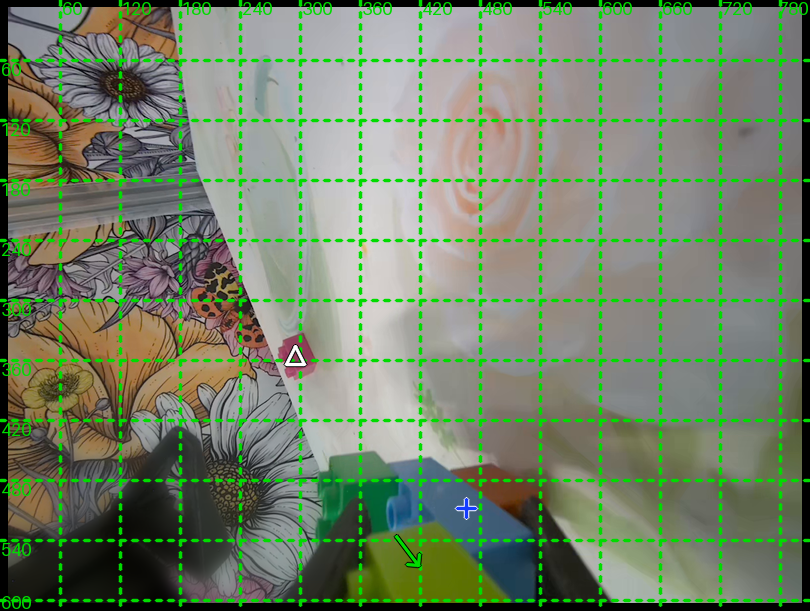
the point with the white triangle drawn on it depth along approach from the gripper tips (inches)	7.8
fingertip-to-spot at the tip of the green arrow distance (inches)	1.3
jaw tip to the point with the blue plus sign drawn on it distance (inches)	0.4
